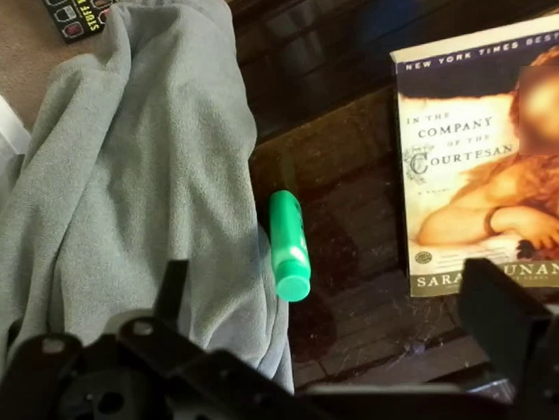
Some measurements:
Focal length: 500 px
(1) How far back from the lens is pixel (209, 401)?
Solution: 8.5 centimetres
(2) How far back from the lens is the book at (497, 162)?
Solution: 36.5 centimetres
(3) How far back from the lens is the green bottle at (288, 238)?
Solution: 34.4 centimetres
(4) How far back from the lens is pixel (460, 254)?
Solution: 40.7 centimetres
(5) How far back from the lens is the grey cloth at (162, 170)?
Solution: 37.1 centimetres
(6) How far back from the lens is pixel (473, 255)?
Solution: 40.7 centimetres
